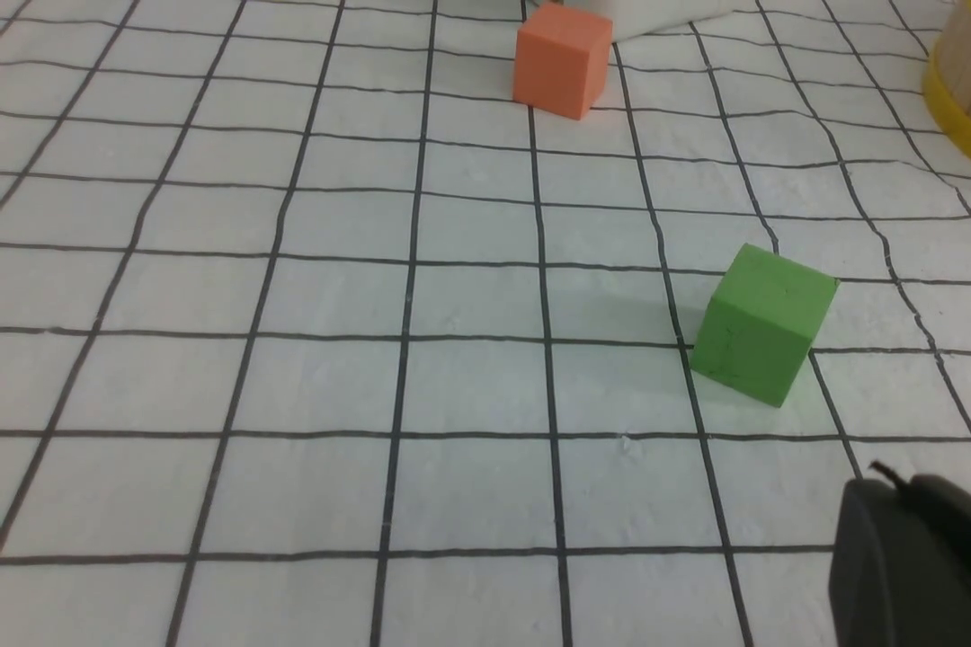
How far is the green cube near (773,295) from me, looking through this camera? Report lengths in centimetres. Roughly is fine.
26 centimetres
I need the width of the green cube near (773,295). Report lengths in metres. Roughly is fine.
0.03 metres
